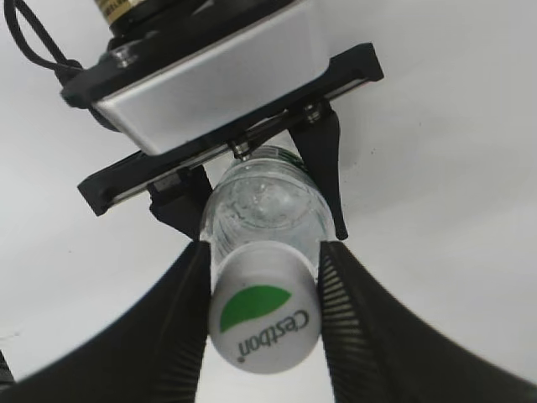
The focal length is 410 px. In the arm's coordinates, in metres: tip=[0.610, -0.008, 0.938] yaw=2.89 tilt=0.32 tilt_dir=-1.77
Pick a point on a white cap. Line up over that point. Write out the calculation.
White cap: at (262, 322)
Going straight down, the gripper lands at: (266, 273)
Error right in the picture ≈ -0.001 m
Error up in the picture ≈ -0.004 m
Picture right, in the arm's axes = (cos(yaw), sin(yaw)) = (cos(2.89), sin(2.89)) = (-0.969, 0.249)
Picture up, in the arm's axes = (-sin(yaw), cos(yaw)) = (-0.249, -0.969)
Move = error right · picture right + error up · picture up = -0.001 · (-0.969, 0.249) + (-0.004) · (-0.249, -0.969) = (0.002, 0.004) m
Goal = tip + move = (0.610, -0.008) + (0.002, 0.004) = (0.612, -0.004) m
Length of the move = √(0.002² + 0.004²) = 0.004 m
Already lined up (within 0.02 m)? 0.004 < 0.02, so yes
